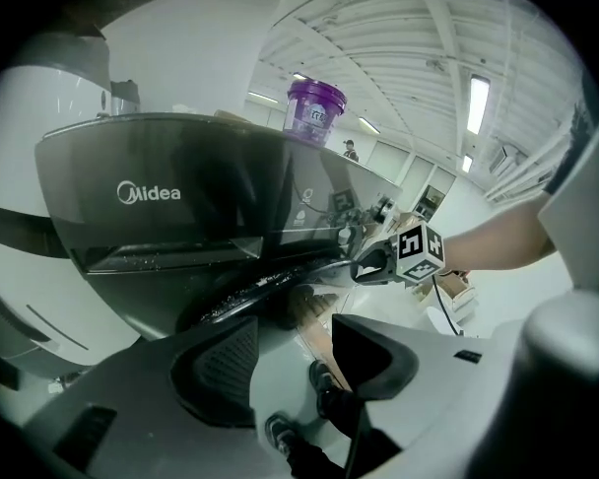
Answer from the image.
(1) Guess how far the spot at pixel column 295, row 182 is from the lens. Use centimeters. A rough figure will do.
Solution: 13 centimeters
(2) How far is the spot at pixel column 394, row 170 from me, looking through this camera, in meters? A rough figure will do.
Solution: 4.52 meters
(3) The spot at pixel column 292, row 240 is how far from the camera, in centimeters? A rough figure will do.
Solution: 18 centimeters
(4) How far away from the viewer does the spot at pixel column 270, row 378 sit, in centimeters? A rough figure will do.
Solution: 50 centimeters
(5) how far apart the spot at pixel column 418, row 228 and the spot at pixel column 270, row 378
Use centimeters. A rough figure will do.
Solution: 77 centimeters
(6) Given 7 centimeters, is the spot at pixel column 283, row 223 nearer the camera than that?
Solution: no
